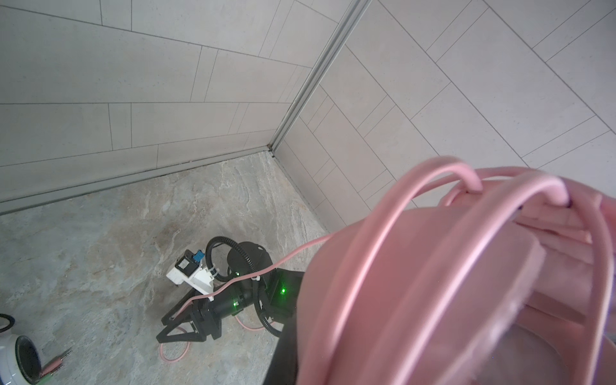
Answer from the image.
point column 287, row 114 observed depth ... 83.5 cm.
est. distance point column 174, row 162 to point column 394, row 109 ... 67.2 cm.
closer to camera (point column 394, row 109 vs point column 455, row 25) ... Point column 455, row 25.
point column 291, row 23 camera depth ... 52.0 cm.
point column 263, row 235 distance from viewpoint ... 67.8 cm.
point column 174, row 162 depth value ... 64.6 cm.
